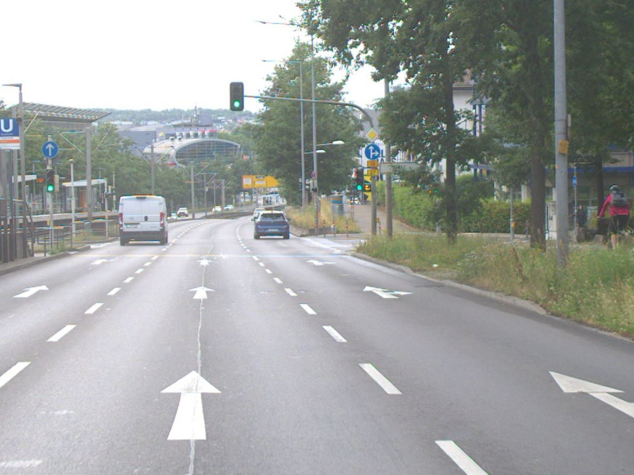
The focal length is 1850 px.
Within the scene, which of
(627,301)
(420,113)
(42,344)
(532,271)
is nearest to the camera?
(42,344)

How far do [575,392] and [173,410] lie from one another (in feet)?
11.7

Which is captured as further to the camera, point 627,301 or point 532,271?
point 532,271

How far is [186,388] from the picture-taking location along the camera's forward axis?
1539 centimetres

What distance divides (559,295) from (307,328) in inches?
222

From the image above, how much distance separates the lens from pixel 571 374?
668 inches

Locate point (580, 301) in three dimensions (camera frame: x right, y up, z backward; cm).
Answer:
(376, -91, -2659)

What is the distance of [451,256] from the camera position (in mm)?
45911

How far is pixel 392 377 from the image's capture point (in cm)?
1652

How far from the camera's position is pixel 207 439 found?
1203 cm

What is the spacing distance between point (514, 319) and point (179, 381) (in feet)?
32.7

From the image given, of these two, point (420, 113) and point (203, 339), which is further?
point (420, 113)

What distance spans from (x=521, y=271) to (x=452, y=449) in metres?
22.4

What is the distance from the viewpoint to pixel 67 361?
17860 mm

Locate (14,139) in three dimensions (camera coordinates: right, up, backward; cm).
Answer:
(-871, 281, -5280)

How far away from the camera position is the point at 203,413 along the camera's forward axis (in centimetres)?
1359

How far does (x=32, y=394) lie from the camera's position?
14739 mm

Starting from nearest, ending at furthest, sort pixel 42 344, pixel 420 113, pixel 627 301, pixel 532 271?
pixel 42 344 < pixel 627 301 < pixel 532 271 < pixel 420 113

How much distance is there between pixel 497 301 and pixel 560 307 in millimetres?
2906

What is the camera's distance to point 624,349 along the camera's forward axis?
64.9ft

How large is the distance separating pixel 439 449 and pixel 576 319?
13.6 metres

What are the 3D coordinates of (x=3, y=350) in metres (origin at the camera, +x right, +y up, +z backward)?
(-3.28, -1.18, -19.22)
